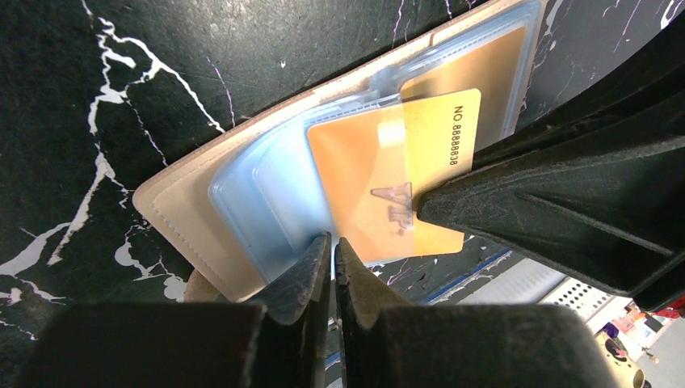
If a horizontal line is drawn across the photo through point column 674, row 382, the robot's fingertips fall above it.
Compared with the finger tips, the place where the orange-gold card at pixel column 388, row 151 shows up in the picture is higher.
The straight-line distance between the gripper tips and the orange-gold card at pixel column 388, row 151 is 2.0 inches.
